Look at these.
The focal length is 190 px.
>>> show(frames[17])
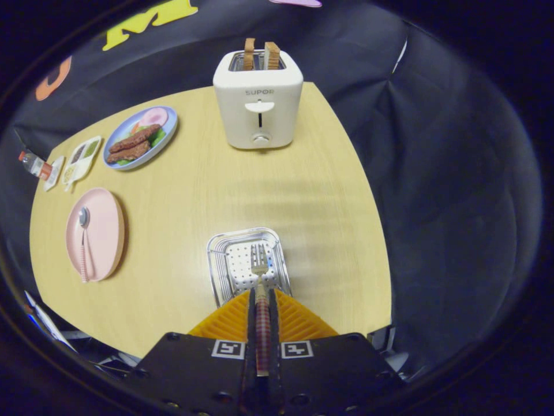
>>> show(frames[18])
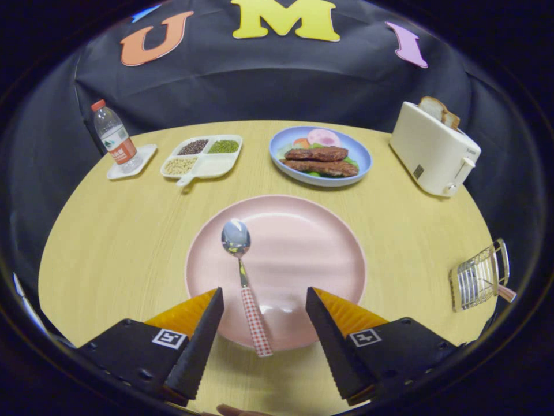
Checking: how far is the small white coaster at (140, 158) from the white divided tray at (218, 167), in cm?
around 23.3 cm
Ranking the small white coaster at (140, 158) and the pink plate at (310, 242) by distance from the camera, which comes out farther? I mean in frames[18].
the small white coaster
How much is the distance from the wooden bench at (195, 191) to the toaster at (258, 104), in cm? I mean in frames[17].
around 19.6 cm
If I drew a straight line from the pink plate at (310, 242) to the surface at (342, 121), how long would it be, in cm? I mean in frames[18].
around 62.0 cm
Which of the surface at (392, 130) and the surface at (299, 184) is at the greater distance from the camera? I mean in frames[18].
the surface at (392, 130)
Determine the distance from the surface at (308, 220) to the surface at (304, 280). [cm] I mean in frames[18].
around 9.4 cm
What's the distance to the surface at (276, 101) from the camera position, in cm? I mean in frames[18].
around 55.6 cm
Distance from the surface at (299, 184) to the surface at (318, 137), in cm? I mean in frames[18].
around 17.8 cm
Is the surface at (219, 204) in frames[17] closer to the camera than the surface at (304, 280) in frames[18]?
no
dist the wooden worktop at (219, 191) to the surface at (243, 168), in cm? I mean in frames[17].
around 6.7 cm
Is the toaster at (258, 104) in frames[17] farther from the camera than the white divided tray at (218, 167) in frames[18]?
no
